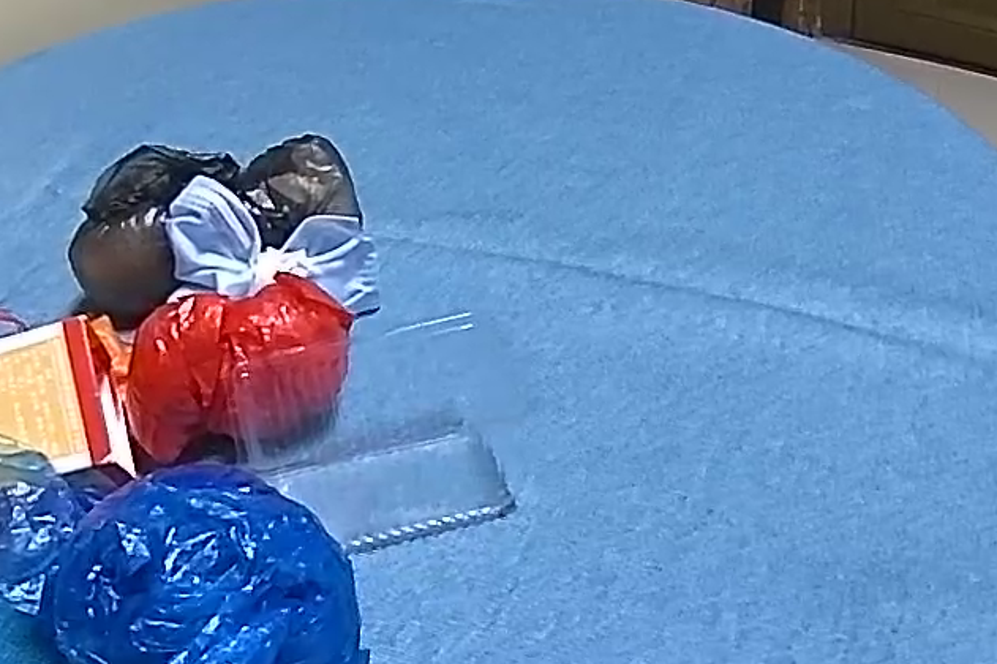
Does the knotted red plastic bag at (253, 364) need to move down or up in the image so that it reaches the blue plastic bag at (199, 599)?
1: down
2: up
1
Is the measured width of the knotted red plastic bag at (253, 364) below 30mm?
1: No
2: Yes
1
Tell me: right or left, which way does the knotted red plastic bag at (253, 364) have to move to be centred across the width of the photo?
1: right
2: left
1
